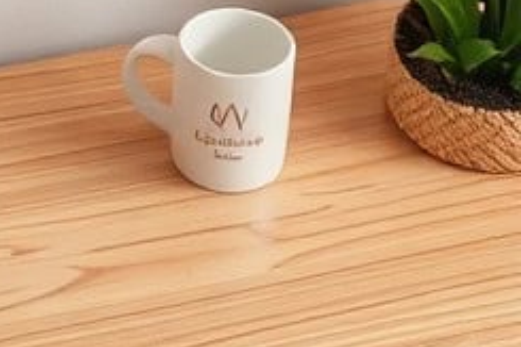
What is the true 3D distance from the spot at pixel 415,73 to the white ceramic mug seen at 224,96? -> 0.11m
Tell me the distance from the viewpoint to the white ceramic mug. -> 1.65m
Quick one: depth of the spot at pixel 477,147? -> 1.69m
